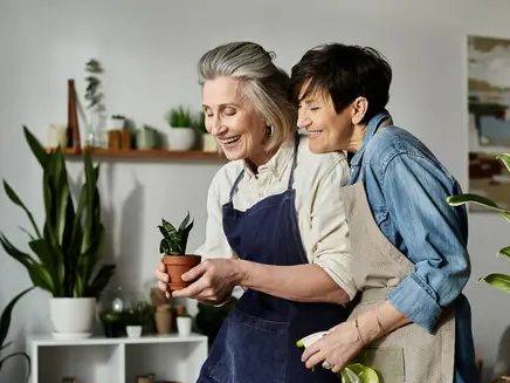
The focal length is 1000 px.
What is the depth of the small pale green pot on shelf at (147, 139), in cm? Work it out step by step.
Opposite edges: (146, 124), (146, 150)
True span ≈ 12.9 cm
Span in the image = 150 - 124 = 26 px
Depth = focal length × true span / span in the image = 1000 × 12.9 / 26 = 496.2 cm
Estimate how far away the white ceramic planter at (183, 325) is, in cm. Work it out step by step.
Opposite edges: (183, 316), (183, 337)
True span ≈ 10.4 cm
Span in the image = 337 - 316 = 21 px
Depth = focal length × true span / span in the image = 1000 × 10.4 / 21 = 495.2 cm
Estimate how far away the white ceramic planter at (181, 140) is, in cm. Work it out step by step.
Opposite edges: (167, 139), (196, 139)
True span ≈ 14.8 cm
Span in the image = 196 - 167 = 29 px
Depth = focal length × true span / span in the image = 1000 × 14.8 / 29 = 510.3 cm
